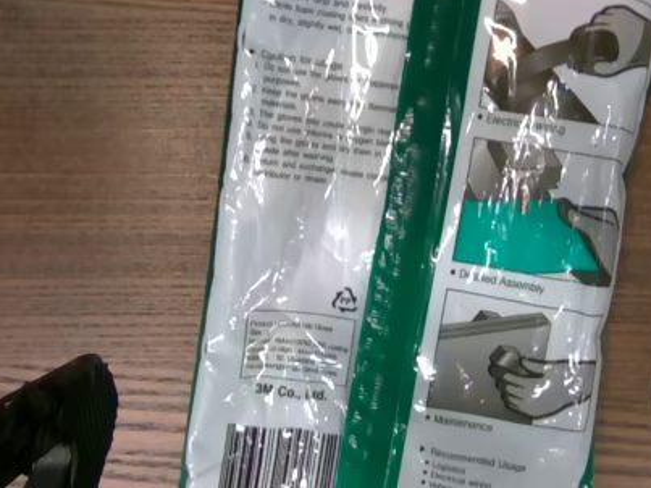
Do I correct left or right to get aligned with the barcode at (275, 456)?
Answer: left
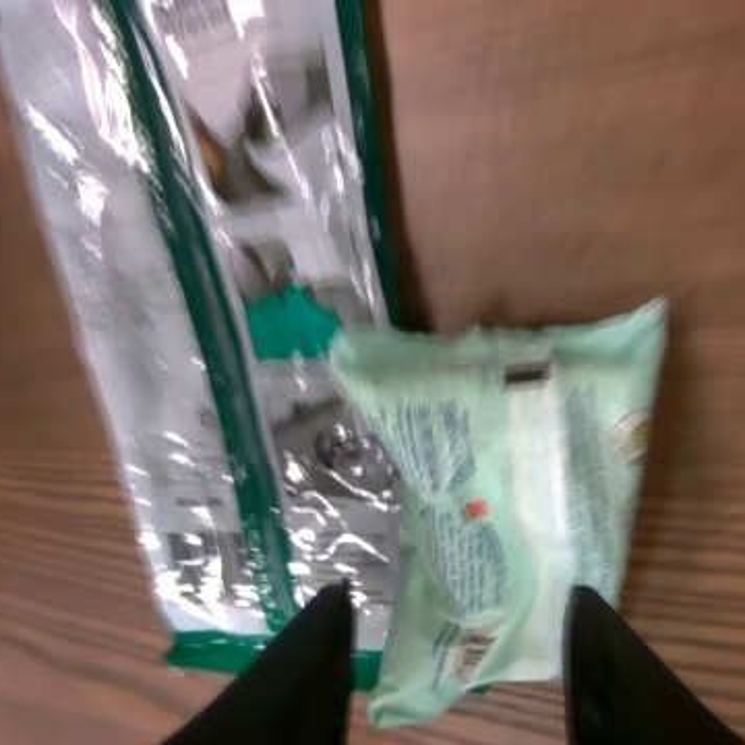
Do I correct left or right to get aligned with the package at (191, 106)?
Answer: left
